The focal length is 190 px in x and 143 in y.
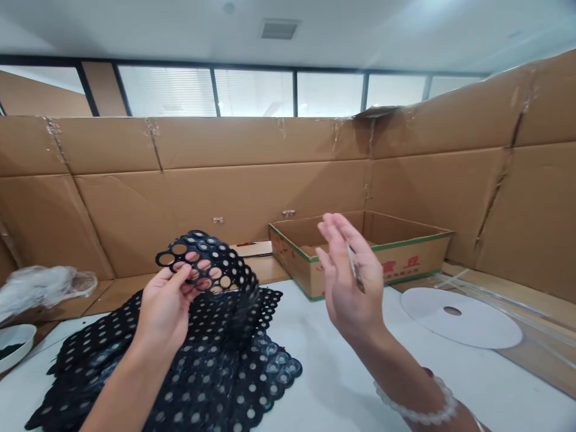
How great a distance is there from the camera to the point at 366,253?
0.675ft

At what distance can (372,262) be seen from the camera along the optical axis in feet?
0.641

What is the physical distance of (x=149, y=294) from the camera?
201 mm

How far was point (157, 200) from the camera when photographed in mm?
517

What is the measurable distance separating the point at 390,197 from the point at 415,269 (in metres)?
0.302

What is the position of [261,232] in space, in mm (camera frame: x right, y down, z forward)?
(-100, 80, 688)

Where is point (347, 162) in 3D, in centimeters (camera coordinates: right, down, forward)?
(20.3, -24.8, 71.7)

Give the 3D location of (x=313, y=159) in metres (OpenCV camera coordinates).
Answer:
(0.081, -0.252, 0.664)

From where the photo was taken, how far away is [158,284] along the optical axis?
21.3cm

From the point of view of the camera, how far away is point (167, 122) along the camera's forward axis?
0.455 m

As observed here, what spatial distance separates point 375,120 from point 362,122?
1.82 inches

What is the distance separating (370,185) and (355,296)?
700 millimetres

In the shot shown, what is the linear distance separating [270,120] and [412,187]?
0.499 meters

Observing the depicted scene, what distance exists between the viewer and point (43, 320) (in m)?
0.373

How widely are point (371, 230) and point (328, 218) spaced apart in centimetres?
62.9

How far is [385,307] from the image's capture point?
0.495 m

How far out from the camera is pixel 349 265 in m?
0.183

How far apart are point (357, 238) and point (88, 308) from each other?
68.3 centimetres
